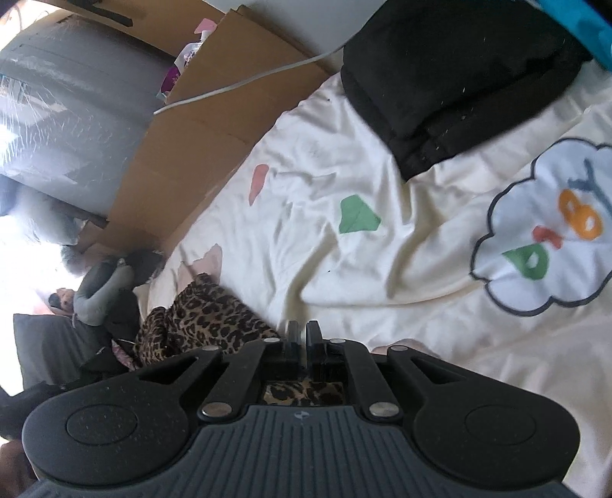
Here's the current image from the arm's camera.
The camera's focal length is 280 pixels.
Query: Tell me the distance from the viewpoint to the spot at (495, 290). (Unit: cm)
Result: Its depth is about 16.6 centimeters.
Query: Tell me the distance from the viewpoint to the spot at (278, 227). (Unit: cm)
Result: Its depth is about 39.2 centimeters.
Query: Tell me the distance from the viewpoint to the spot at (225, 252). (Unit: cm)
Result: Its depth is about 48.8 centimeters.
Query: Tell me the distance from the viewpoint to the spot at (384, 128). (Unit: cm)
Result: Its depth is about 27.0 centimeters.
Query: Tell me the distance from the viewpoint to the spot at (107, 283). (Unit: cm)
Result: Its depth is about 75.4 centimeters.
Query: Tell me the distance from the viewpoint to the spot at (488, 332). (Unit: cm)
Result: Its depth is about 16.1 centimeters.
